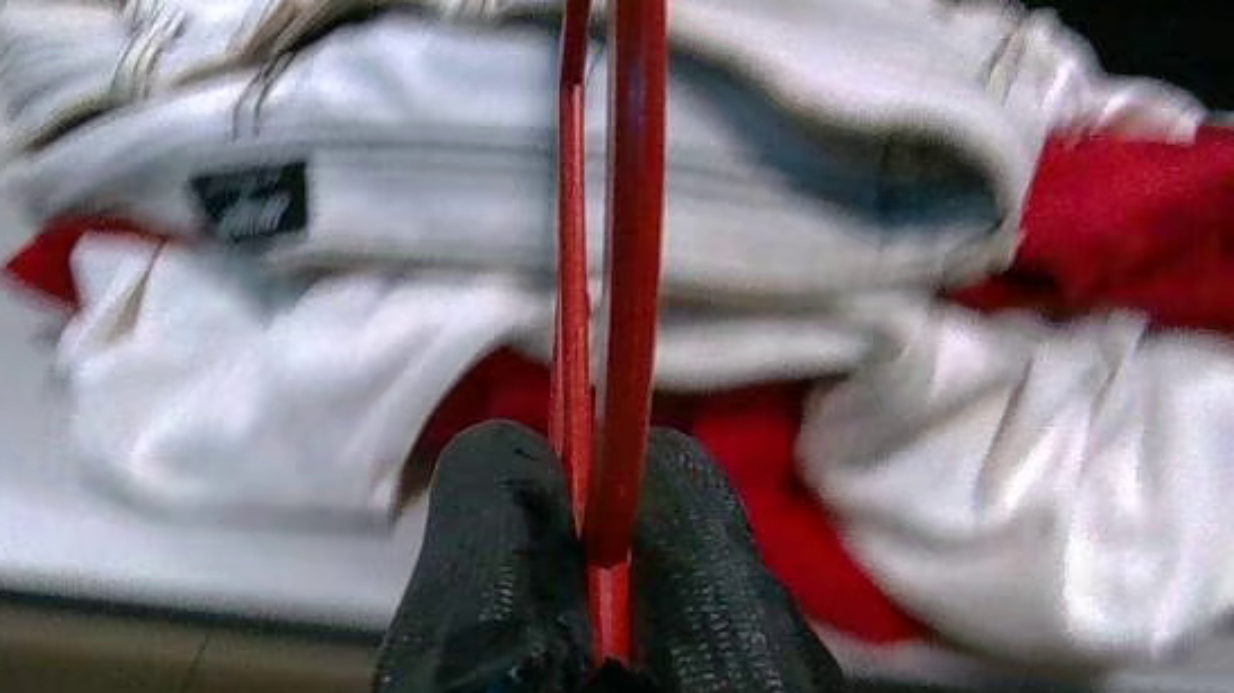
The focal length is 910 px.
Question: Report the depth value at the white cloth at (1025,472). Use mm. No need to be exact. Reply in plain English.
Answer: The distance from the camera to the white cloth at (1025,472) comes out to 218mm.

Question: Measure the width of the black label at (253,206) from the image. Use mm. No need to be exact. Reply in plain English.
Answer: To grasp the black label at (253,206), the gripper must open about 22mm.

